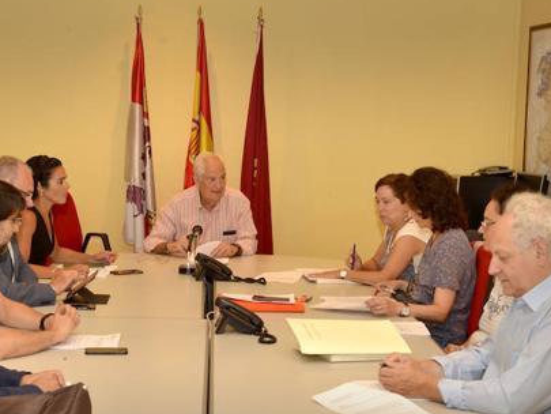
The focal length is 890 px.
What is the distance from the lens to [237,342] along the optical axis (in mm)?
3246

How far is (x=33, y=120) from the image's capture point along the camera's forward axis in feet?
21.5

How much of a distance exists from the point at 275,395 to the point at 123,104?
4369 millimetres

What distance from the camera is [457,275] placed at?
3.94m

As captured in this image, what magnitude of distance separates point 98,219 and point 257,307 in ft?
10.2

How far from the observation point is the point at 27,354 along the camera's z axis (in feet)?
9.77

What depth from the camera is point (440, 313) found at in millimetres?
3856

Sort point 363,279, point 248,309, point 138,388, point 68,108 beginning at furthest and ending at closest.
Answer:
point 68,108, point 363,279, point 248,309, point 138,388

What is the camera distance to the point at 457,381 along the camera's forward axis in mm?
2595

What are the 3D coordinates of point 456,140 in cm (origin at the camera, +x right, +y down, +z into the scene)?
(136, -50, 684)

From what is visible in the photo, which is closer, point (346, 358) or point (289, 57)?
point (346, 358)

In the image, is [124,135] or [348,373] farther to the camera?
[124,135]

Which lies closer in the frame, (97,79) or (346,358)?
(346,358)

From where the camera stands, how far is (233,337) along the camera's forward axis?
3.32 m

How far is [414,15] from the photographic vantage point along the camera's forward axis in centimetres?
673

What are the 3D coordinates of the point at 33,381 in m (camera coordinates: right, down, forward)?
(-0.71, 0.51, 2.55)

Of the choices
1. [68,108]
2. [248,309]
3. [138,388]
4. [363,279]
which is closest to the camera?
[138,388]

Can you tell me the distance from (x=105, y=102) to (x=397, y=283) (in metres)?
3.09

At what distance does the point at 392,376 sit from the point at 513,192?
1.36 metres

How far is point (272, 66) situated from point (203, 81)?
0.57m

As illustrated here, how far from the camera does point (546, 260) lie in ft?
8.73

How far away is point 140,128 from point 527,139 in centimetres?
280

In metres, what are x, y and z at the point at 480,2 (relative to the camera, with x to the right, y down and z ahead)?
(1.52, -1.52, 6.76)
